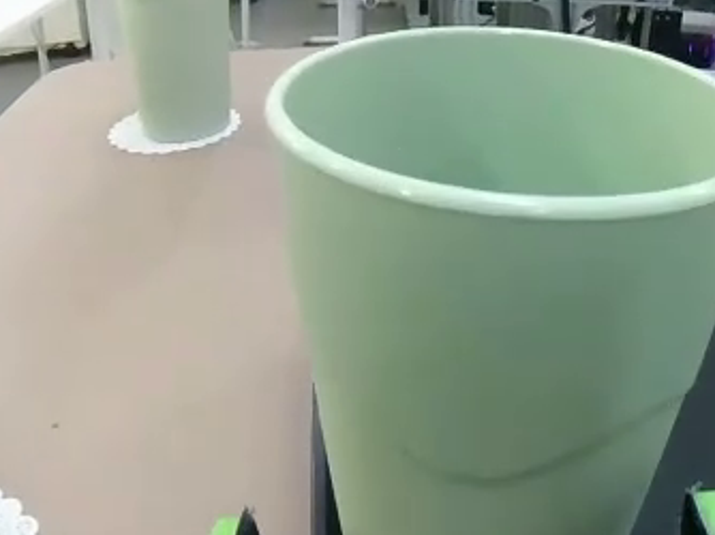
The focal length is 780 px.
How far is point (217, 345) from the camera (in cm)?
32.0
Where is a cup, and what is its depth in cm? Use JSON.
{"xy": [519, 204], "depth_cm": 9.7}
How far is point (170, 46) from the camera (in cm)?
46.0
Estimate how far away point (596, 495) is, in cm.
13.7
